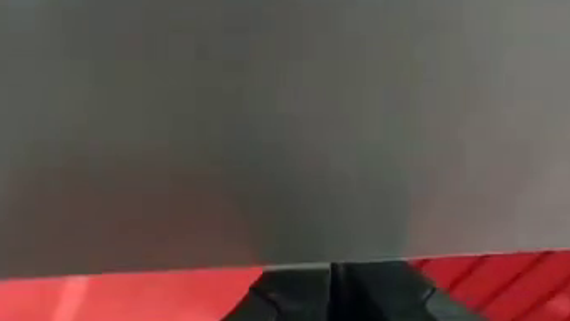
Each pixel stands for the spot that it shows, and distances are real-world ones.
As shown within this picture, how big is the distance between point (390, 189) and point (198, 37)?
0.04 m

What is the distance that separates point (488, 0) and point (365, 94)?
0.072ft

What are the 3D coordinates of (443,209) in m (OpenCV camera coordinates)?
(0.028, 0.009, 0.097)

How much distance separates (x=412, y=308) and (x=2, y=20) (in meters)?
0.06

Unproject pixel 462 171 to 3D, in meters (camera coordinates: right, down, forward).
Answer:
(0.030, 0.002, 0.093)

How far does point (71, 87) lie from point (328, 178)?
4.2 cm

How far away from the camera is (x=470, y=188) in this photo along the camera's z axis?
0.10m

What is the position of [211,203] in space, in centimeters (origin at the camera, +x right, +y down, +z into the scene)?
(-1.2, 0.7, 8.9)

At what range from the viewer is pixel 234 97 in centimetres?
8.0

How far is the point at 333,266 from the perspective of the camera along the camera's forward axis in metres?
0.09

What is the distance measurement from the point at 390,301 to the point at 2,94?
0.06m

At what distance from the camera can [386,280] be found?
3.00 inches

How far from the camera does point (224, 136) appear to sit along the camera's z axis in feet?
0.27

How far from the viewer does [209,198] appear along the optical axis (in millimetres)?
88

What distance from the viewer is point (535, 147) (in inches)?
3.66

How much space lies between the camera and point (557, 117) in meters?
0.09

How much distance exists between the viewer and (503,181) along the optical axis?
0.314 feet

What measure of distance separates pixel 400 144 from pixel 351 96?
13mm
